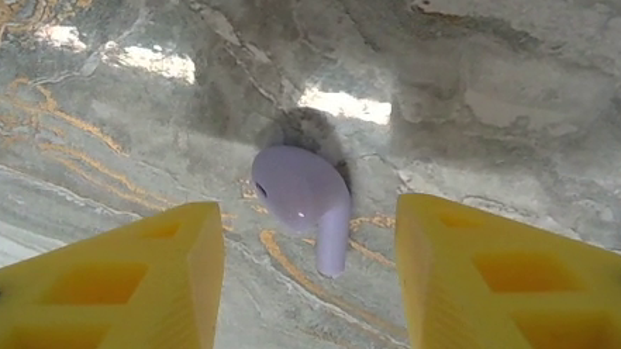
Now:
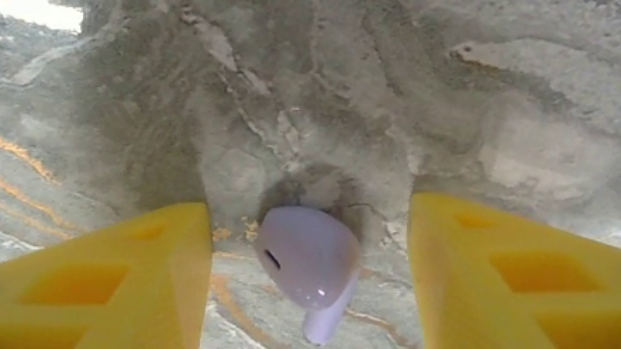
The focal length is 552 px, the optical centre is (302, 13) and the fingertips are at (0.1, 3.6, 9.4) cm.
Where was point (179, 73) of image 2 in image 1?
[198, 52]
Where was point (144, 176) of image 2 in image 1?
[188, 143]
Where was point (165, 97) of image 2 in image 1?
[191, 74]
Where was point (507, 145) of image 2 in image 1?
[489, 87]
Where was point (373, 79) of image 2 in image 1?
[352, 39]
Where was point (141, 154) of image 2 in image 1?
[182, 124]
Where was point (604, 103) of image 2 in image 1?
[570, 36]
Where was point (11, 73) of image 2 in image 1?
[79, 67]
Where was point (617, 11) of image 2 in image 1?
out of view
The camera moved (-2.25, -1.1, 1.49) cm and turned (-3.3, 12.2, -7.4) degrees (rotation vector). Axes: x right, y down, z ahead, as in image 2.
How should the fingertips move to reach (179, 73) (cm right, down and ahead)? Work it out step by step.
Match in image 1: (198, 52)
Lens distortion: small
Corrected for the turn = (198, 52) rotated by (3.3, -12.2, 7.4) degrees = (67, -1)
Parallax in x = 67 - 179 = -112 px
Pixels from centre = 67 - 302 = -235 px
Depth = (focal length * move right - pixels from centre * move ahead) / parallax = (552 * (-2.25) - (-235) * 1.49) / (-112) = (-1242 - (-350.15)) / (-112) = -891.85 / (-112) = 8.0 cm
Right of the camera = (x - centre x) * depth / focal length = (179 - 302) * 8.0 / 552 = -1.8 cm
Down from the camera = (y - centre y) * depth / focal length = (73 - 13) * 8.0 / 552 = 0.9 cm
Offset = (right, down, depth) - fingertips = (-1.8, 0.9, 8.0) - (0.1, 3.6, 9.4) = (-1.9, -2.7, -1.4) cm
Would the fingertips close on that exact spot? no
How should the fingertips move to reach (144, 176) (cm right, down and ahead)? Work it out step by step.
Match in image 1: (188, 143)
Lens distortion: small
Corrected for the turn = (188, 143) rotated by (3.3, -12.2, 7.4) degrees = (45, 94)
Parallax in x = 45 - 144 = -99 px
Pixels from centre = 45 - 302 = -257 px
Depth = (focal length * move right - pixels from centre * move ahead) / parallax = (552 * (-2.25) - (-257) * 1.49) / (-99) = (-1242 - (-382.93)) / (-99) = -859.07 / (-99) = 8.7 cm
Right of the camera = (x - centre x) * depth / focal length = (144 - 302) * 8.7 / 552 = -2.5 cm
Down from the camera = (y - centre y) * depth / focal length = (176 - 13) * 8.7 / 552 = 2.6 cm
Offset = (right, down, depth) - fingertips = (-2.5, 2.6, 8.7) - (0.1, 3.6, 9.4) = (-2.6, -1.0, -0.7) cm
Would the fingertips close on that exact spot? maybe
